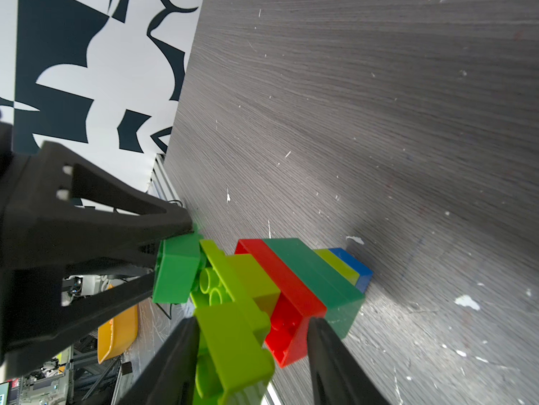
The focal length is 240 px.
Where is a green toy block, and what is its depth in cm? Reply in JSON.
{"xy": [261, 288], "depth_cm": 12.5}
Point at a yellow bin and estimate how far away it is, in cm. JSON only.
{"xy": [117, 333], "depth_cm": 59.8}
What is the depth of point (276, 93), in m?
0.30
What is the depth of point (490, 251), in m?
0.14
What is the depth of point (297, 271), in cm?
15.1
